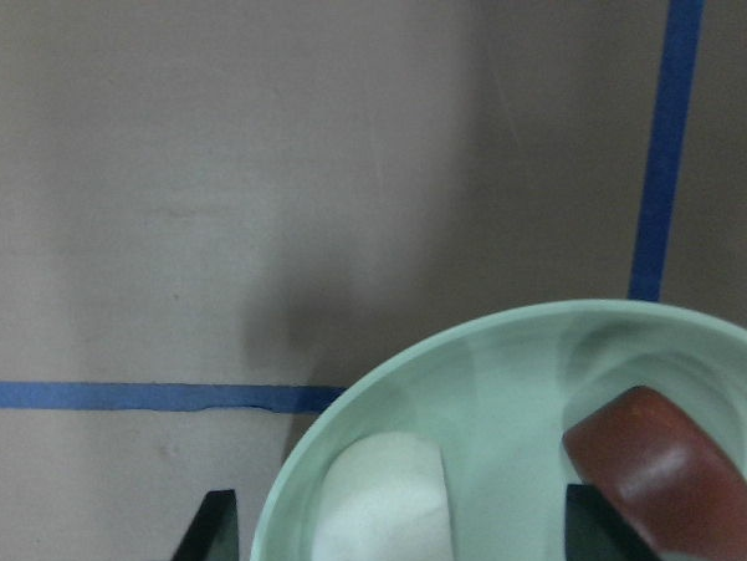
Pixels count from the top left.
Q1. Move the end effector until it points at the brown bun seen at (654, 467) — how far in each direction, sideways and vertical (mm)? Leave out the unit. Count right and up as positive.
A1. [72, 11]

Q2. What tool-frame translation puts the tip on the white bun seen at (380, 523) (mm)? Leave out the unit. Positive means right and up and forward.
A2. [-5, -3, -4]

